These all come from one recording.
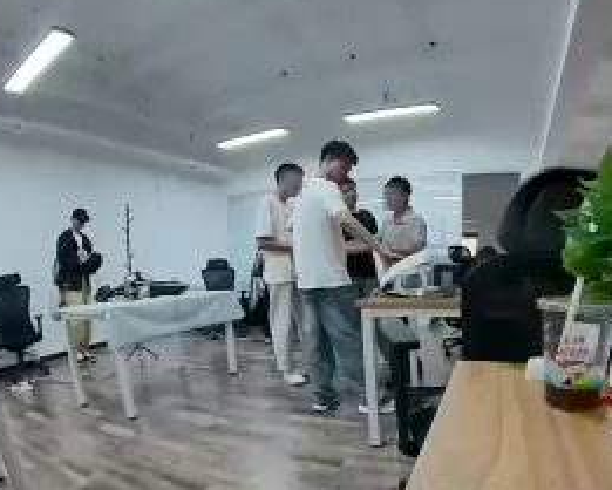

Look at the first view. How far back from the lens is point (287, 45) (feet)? 14.5ft
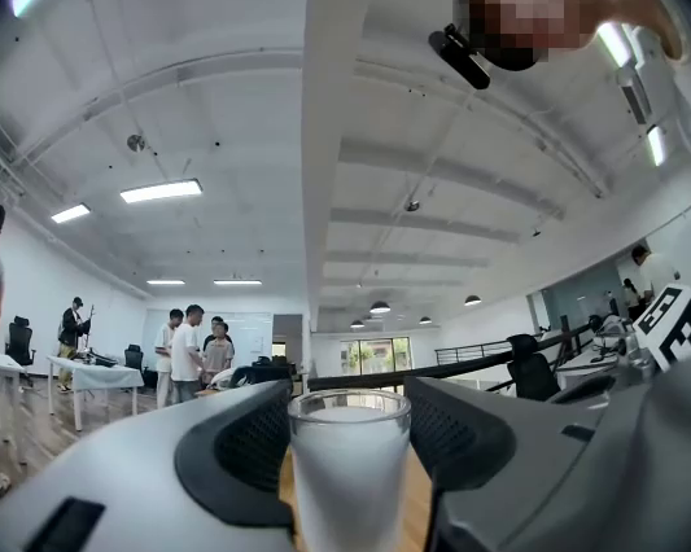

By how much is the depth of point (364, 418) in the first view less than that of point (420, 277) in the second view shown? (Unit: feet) 14.7ft
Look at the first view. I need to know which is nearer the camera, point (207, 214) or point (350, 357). point (350, 357)
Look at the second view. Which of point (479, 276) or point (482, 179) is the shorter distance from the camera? point (482, 179)
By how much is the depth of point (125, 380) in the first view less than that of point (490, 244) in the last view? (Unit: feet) 7.9ft
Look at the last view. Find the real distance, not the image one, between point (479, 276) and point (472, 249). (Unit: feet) 5.3ft
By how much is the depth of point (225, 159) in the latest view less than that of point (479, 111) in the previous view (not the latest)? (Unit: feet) 8.2ft
